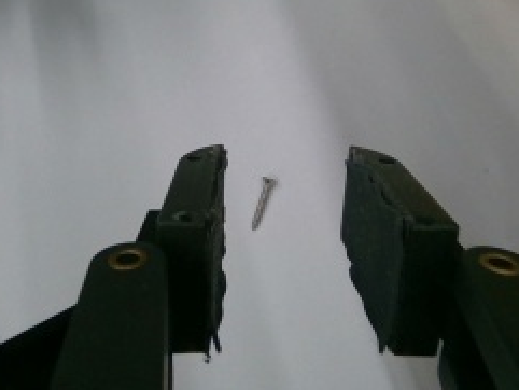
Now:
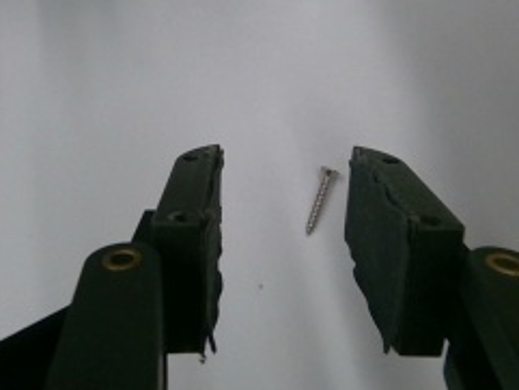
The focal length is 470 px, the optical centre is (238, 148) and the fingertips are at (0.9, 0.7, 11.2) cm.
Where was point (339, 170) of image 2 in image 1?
[276, 178]
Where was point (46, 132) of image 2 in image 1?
[44, 157]
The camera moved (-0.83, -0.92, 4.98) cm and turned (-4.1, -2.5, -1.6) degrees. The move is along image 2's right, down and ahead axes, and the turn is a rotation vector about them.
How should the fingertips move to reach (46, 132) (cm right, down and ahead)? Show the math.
Match in image 1: (44, 157)
Lens distortion: small
Corrected for the turn = (44, 157) rotated by (4.1, 2.5, 1.6) degrees = (68, 118)
Shift in x = 68 - 46 = 22 px
Pixels from centre = 68 - 238 = -170 px
Depth = (focal length · move right - pixels from centre · move ahead) / shift = (470 · (-0.83) - (-170) · 4.98) / 22 = (-390.1 - (-846.6)) / 22 = 456.5 / 22 = 20.8 cm
Right of the camera = (x - centre x) · depth / focal length = (46 - 238) · 20.8 / 470 = -8.5 cm
Down from the camera = (y - centre y) · depth / focal length = (132 - 148) · 20.8 / 470 = -0.7 cm
Offset = (right, down, depth) - fingertips = (-8.5, -0.7, 20.8) - (0.9, 0.7, 11.2) = (-9.4, -1.4, 9.6) cm
Between the fingers? no
